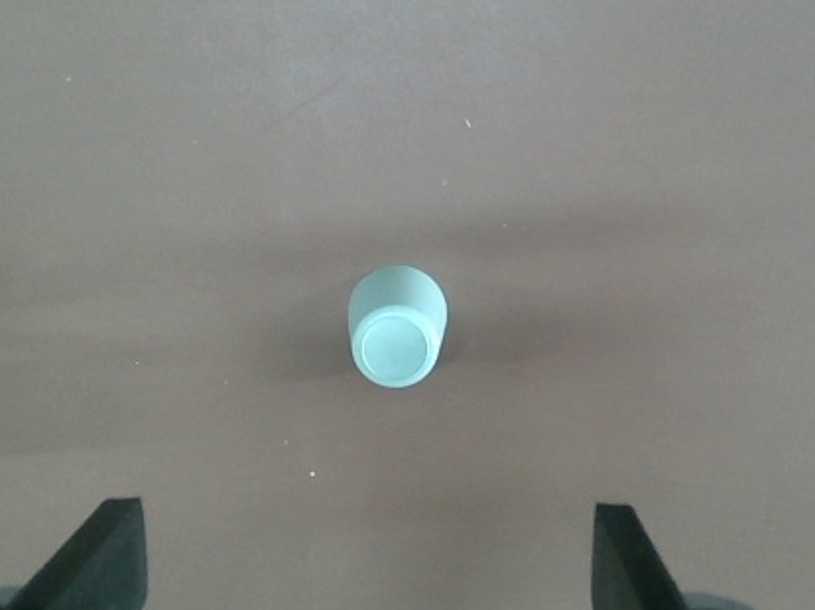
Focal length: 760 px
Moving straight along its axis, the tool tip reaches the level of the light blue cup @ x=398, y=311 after 32.9 centimeters.
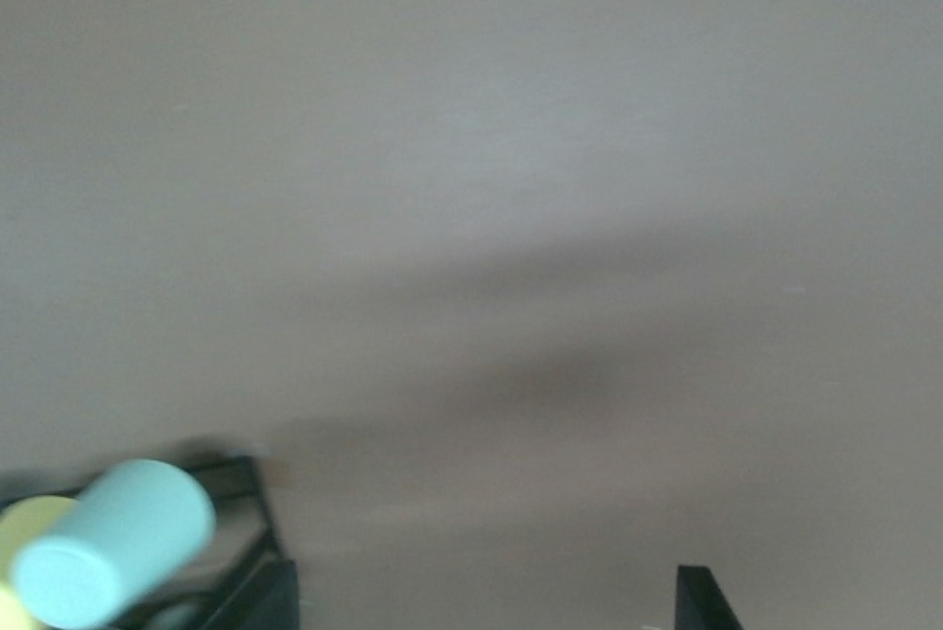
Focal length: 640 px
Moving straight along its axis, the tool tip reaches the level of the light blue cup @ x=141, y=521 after 19.1 centimeters.
